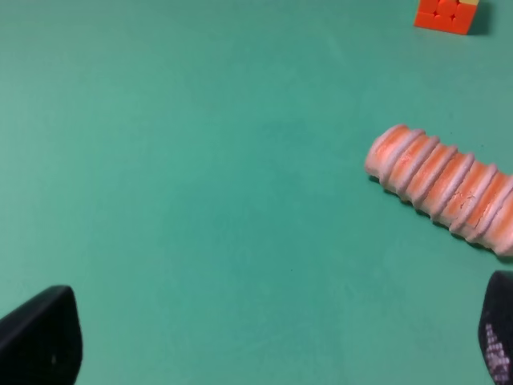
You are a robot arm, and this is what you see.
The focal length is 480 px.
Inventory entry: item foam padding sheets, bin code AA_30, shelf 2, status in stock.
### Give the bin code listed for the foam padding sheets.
AA_30

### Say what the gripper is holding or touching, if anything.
The gripper isn't holding or touching any object that can be seen.

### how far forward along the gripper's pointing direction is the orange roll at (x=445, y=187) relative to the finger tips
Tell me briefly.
0.239 meters.

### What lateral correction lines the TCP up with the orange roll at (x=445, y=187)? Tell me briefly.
Around 0.137 meters to the right.

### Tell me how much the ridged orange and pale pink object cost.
I can't tell from the photo what it cost.

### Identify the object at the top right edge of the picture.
It is a small puzzle cube with orange-red squares, partly cut off by the edge.

